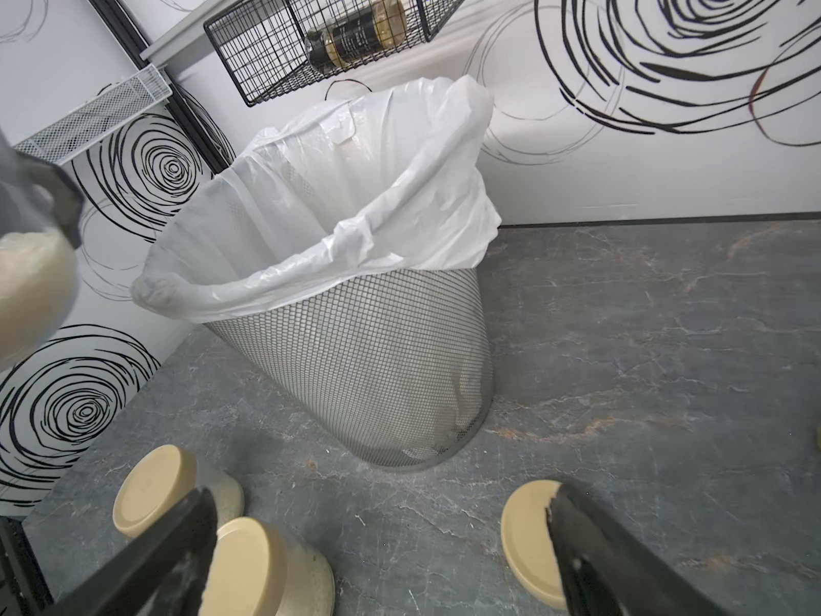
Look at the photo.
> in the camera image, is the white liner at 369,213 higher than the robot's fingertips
yes
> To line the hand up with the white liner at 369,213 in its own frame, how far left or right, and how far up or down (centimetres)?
0.9 left, 5.0 up
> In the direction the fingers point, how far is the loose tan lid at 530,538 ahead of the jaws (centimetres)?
11.2
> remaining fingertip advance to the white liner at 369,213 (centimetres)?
10.9
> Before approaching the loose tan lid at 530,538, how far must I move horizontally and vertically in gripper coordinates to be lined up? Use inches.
4.7 right, 7.7 down
